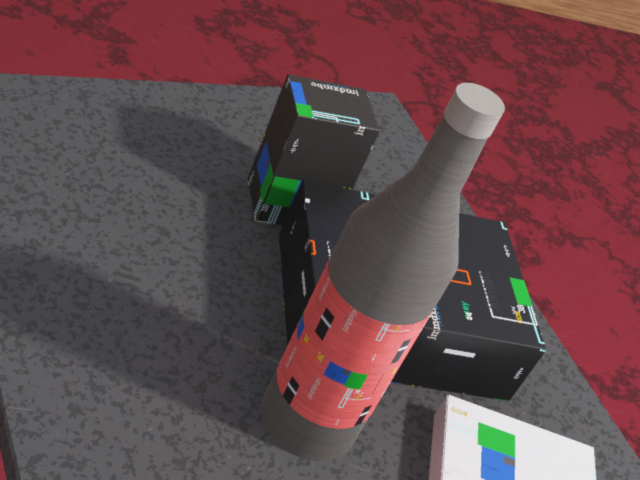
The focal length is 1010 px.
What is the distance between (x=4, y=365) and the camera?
70.2 centimetres

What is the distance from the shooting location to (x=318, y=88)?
87.0 centimetres

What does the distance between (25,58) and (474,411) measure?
81.29 inches

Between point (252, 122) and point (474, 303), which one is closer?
point (474, 303)

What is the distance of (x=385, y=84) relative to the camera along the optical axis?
307.7cm

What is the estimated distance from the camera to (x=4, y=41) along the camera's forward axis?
101.85 inches

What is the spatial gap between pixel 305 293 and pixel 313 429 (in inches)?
4.68

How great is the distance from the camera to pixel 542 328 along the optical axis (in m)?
0.932

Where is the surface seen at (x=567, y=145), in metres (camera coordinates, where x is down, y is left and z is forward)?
(-0.297, -0.778, 3.182)

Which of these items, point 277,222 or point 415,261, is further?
point 277,222

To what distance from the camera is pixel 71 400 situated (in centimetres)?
70.0

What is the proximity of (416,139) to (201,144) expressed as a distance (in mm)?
256

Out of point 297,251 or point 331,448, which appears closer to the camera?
point 331,448

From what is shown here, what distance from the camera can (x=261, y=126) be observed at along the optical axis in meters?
1.016

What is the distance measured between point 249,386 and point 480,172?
2.214 metres

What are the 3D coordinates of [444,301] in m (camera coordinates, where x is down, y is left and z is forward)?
(0.049, -0.099, 0.804)

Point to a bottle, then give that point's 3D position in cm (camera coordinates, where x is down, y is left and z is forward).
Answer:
(377, 290), at (3.1, -3.5, 62.3)

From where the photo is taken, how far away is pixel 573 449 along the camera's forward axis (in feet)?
2.600
